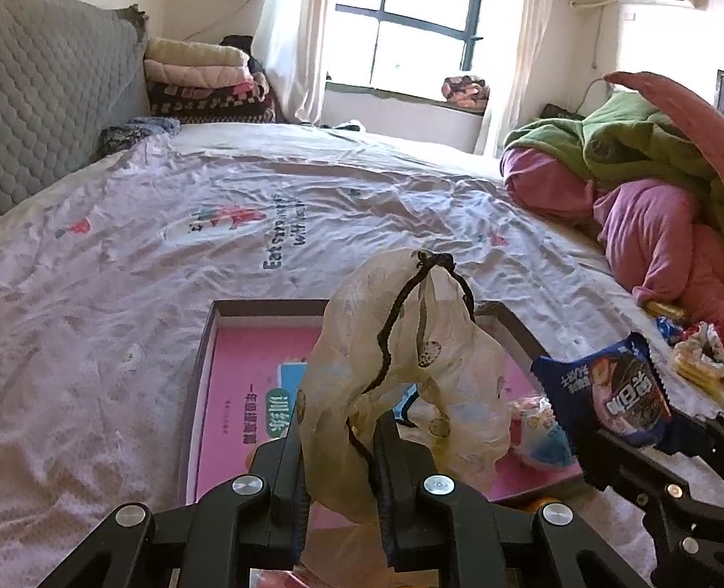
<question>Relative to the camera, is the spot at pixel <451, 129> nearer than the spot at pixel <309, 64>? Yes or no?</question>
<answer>No.</answer>
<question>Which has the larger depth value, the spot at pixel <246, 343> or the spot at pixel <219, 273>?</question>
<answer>The spot at pixel <219, 273>.</answer>
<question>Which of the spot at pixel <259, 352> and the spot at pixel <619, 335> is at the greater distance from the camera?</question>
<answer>The spot at pixel <619, 335>.</answer>
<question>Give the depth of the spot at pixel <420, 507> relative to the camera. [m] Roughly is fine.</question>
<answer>0.07 meters.</answer>
